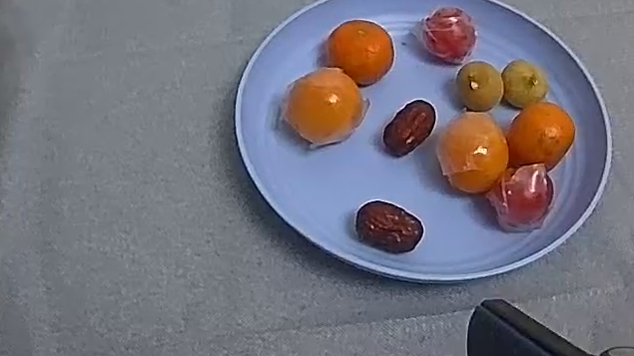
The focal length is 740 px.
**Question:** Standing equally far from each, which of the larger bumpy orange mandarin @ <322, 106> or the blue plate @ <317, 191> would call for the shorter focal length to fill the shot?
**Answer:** the blue plate

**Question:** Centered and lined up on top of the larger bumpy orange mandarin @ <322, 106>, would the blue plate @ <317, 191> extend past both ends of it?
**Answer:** yes

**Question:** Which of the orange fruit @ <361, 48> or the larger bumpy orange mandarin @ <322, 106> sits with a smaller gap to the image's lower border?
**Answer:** the larger bumpy orange mandarin

